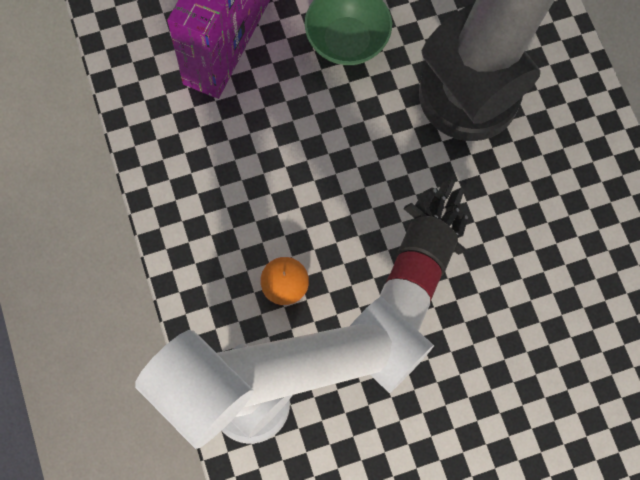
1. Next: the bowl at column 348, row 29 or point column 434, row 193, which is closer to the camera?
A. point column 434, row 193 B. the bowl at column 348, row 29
A
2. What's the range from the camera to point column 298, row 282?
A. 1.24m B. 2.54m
A
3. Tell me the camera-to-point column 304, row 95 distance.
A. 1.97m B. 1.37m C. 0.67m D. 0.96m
B
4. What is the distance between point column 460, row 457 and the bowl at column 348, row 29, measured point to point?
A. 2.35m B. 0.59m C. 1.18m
B
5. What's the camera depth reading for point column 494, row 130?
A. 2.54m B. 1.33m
B
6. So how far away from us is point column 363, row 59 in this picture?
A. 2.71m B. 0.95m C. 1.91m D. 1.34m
D
